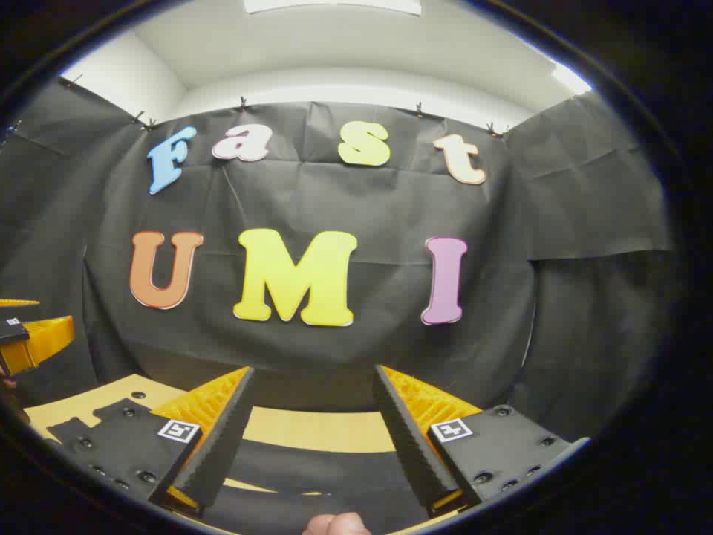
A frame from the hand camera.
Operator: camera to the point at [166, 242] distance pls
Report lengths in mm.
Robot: The point at [166, 242] is at a depth of 547 mm.
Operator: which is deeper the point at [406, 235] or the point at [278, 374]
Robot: In terms of distance to the camera, between the point at [406, 235] and the point at [278, 374] the larger belongs to the point at [406, 235].
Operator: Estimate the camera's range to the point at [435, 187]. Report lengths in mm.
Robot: From the viewpoint of this photo, the point at [435, 187] is 751 mm away.
